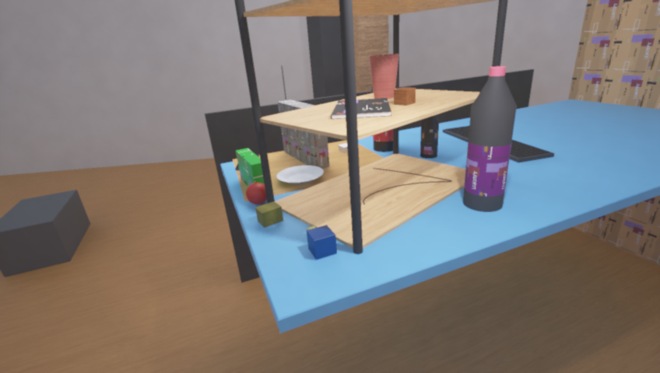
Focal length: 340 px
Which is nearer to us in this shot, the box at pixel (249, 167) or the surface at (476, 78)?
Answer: the box at pixel (249, 167)
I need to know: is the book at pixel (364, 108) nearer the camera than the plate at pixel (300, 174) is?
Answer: yes
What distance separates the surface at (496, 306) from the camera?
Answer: around 1482 mm
